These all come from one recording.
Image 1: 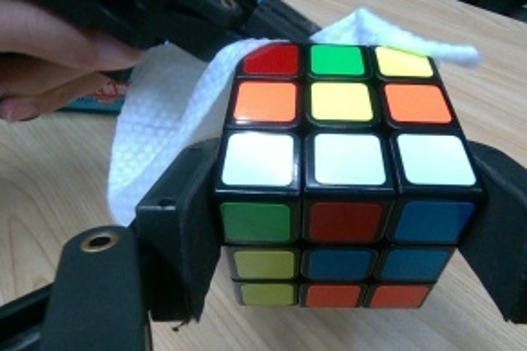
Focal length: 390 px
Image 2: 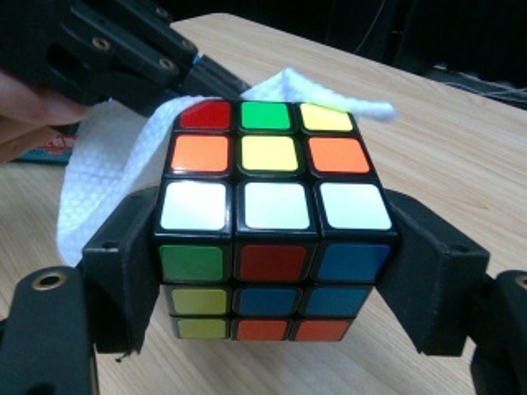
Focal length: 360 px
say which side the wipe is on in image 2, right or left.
Left
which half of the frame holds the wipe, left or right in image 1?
Left
